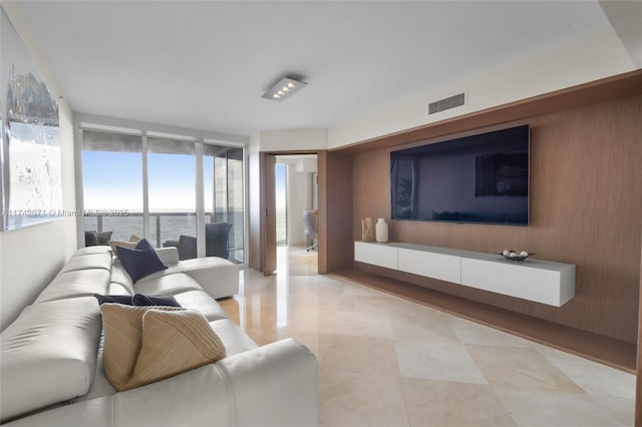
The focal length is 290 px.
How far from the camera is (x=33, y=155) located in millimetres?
1670

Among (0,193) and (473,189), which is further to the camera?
(473,189)

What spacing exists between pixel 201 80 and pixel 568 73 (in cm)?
302

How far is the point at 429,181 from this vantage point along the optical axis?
361 centimetres

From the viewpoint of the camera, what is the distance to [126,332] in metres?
1.08

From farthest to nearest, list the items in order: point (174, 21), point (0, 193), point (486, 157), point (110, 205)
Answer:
point (110, 205) > point (486, 157) > point (174, 21) > point (0, 193)

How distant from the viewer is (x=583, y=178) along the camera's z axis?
2500 millimetres

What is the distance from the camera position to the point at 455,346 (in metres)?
2.39

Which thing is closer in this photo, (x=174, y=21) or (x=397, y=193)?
(x=174, y=21)

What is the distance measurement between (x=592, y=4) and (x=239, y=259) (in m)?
5.19

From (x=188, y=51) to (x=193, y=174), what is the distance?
2.76 meters

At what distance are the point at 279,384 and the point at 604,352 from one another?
102 inches

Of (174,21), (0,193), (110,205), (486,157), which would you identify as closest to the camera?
(0,193)

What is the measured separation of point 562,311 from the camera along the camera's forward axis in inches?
104

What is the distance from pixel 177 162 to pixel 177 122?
67 cm

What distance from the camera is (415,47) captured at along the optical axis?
2.18 metres

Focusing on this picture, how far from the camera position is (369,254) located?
13.4ft

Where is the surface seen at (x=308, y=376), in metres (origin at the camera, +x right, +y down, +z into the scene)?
(-0.05, 0.63, 1.13)

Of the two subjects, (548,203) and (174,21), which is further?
(548,203)

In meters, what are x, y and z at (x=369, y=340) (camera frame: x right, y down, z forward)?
(0.42, 1.10, 2.51)

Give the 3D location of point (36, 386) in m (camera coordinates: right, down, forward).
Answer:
(-0.80, 0.48, 0.81)

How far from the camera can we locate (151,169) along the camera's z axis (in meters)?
4.35

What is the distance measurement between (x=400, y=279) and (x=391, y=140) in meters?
1.94
